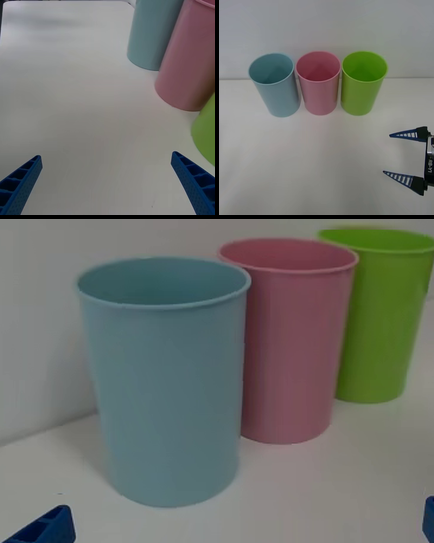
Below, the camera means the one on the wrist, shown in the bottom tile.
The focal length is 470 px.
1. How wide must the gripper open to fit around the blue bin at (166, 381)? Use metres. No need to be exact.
About 0.14 metres.
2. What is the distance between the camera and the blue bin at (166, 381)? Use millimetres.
About 408 millimetres.
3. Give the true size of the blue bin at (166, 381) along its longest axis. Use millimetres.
About 265 millimetres.
